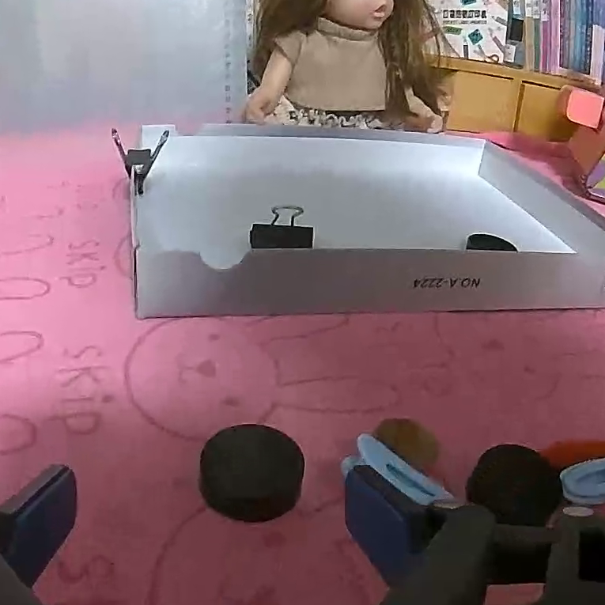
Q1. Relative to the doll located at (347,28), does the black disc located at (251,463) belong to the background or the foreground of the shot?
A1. The foreground

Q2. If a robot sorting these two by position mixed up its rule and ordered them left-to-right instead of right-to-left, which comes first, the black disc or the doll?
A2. The black disc

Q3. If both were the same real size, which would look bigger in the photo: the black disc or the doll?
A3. The black disc

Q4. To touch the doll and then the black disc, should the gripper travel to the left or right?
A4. Left

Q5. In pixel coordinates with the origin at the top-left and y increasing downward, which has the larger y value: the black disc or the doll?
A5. The black disc

